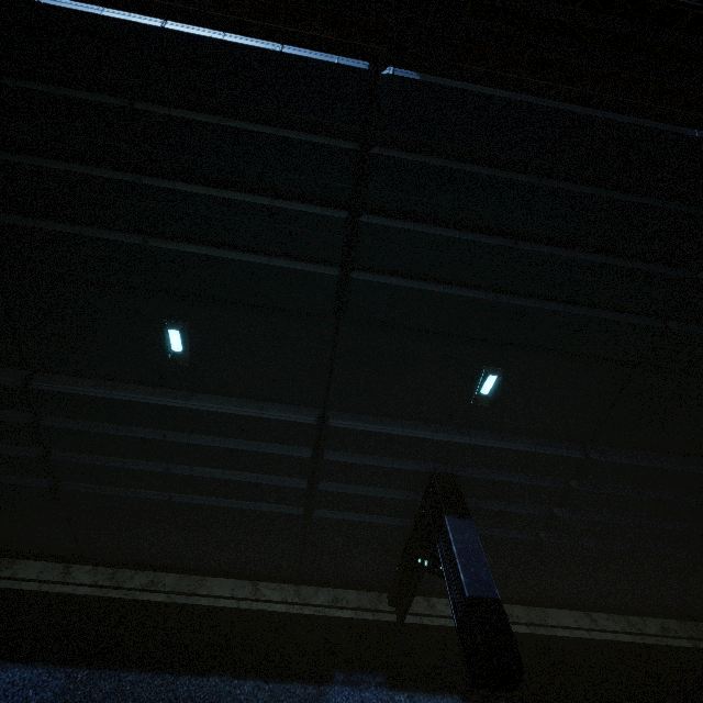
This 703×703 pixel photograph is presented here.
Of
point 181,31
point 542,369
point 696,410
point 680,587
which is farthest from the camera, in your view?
point 680,587

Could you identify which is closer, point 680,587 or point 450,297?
point 450,297

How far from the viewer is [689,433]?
7781mm

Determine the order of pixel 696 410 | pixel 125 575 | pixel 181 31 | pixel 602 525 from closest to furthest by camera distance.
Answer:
1. pixel 181 31
2. pixel 696 410
3. pixel 602 525
4. pixel 125 575

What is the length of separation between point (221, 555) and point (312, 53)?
1121 centimetres

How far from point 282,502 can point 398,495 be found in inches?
109

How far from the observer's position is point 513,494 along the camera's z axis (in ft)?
27.3

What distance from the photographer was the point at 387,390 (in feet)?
23.8

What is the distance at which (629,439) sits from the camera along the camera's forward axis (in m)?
7.86

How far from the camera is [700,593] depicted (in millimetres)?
10625

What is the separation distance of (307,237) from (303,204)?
1.62 feet

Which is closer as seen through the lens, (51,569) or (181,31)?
(181,31)

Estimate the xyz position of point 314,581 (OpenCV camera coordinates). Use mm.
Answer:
(-1067, 6670, 10188)

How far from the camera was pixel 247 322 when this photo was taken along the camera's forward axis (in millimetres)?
6562

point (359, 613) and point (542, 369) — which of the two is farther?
point (359, 613)

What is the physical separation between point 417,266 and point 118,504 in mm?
8821

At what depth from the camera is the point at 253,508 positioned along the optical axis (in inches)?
336

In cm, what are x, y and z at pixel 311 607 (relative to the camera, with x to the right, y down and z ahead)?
(-109, 698, 956)

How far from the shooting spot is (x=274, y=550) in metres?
9.59

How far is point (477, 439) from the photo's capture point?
7.66 metres

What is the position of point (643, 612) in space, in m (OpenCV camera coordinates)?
(9.09, 8.13, 10.95)

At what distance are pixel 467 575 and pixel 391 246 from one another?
5.62 metres

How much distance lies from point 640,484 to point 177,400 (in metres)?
10.6
